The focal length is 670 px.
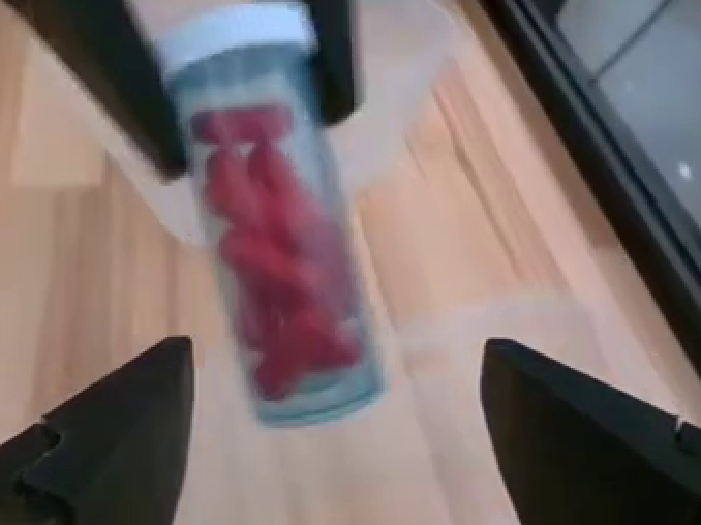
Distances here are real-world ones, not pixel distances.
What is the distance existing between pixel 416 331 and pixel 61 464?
23.4 centimetres

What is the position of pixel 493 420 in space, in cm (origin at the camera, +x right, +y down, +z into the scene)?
(2.1, 2.4, 10.5)

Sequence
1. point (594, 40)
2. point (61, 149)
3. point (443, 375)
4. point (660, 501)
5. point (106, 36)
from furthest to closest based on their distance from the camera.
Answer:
point (594, 40)
point (61, 149)
point (443, 375)
point (106, 36)
point (660, 501)

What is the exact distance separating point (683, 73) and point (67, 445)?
96.08 inches

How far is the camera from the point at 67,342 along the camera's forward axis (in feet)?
0.819

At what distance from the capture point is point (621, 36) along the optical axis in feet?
7.388

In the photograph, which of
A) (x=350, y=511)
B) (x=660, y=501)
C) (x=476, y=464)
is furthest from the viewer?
(x=476, y=464)

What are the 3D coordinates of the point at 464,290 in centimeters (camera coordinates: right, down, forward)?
(5.0, 1.2, 31.1)

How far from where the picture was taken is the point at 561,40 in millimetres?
433

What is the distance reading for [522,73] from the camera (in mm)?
434

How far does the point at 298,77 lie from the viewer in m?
0.113

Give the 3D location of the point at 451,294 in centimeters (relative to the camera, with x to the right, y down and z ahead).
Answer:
(4.4, 1.4, 30.8)

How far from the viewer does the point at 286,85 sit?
111mm

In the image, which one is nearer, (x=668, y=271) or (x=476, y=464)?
(x=476, y=464)

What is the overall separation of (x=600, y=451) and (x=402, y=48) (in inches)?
10.61

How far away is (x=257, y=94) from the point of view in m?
0.109

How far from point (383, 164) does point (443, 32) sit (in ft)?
0.226

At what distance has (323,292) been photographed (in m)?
0.112

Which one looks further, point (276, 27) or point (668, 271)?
point (668, 271)

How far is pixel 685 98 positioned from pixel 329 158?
7.412 ft

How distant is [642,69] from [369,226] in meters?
2.110

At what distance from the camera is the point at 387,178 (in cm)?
34.6
